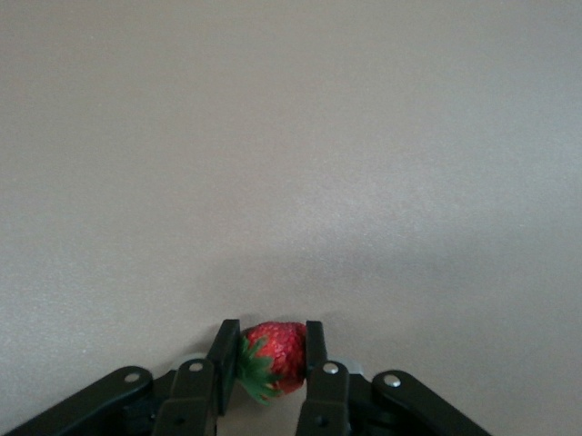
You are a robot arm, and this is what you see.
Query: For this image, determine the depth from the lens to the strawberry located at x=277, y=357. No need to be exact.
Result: 5 inches
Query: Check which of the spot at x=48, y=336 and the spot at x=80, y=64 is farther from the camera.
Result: the spot at x=80, y=64
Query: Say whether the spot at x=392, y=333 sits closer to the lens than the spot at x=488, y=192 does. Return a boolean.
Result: true
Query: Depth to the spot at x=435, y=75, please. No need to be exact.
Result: 9 inches
